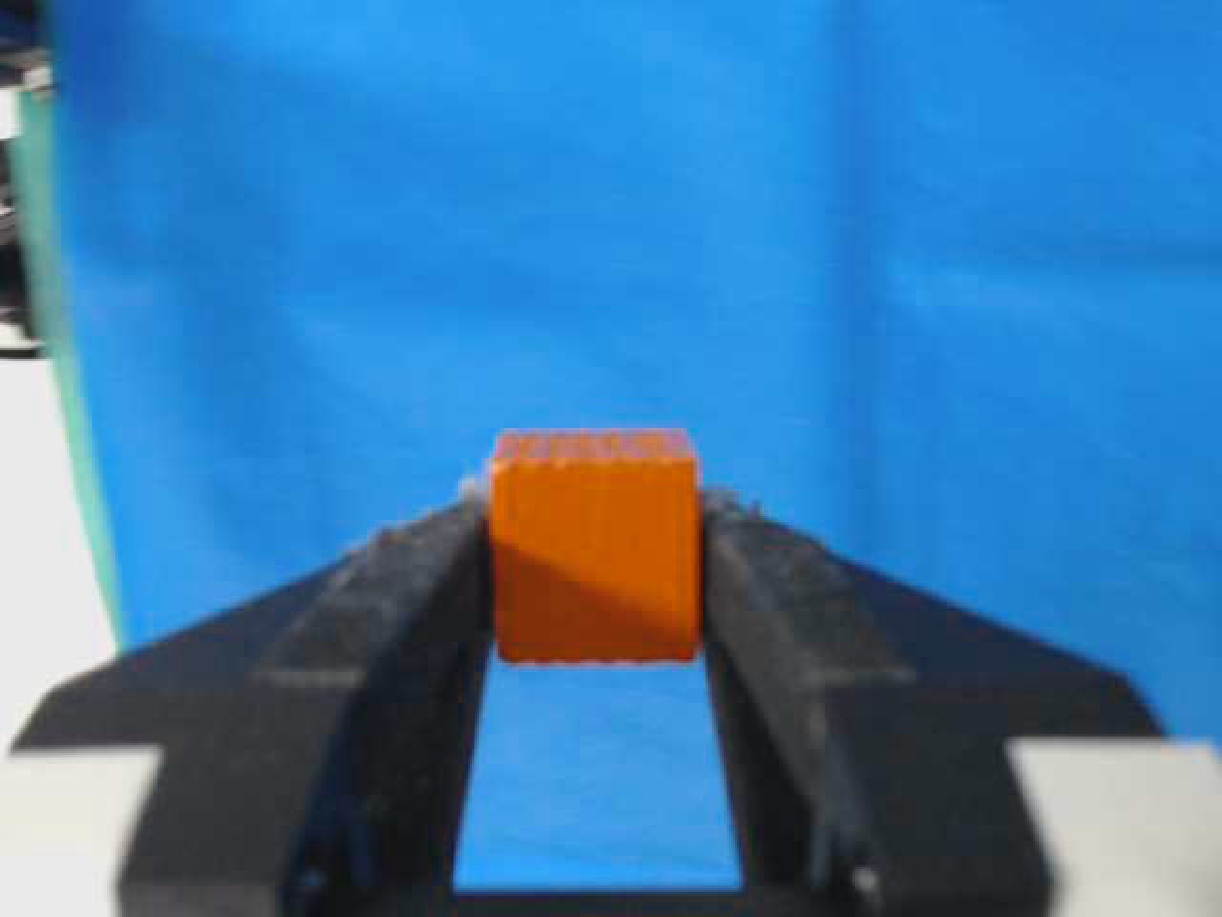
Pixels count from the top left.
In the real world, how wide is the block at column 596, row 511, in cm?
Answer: 2.4 centimeters
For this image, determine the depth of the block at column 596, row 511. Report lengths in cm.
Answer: 14.3 centimeters
